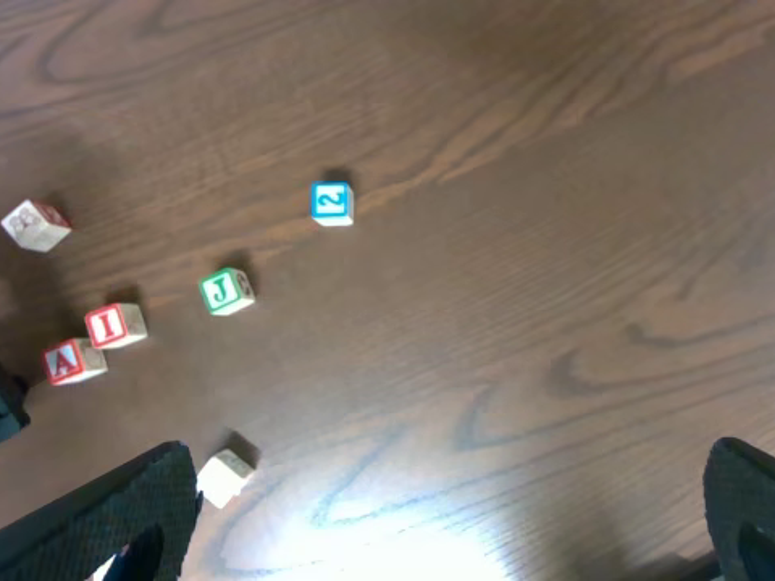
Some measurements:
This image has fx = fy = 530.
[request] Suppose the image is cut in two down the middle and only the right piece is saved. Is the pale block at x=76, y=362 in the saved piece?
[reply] no
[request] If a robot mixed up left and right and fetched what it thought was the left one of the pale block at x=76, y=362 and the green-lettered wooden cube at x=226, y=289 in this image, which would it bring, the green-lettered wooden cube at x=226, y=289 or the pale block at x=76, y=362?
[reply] the green-lettered wooden cube
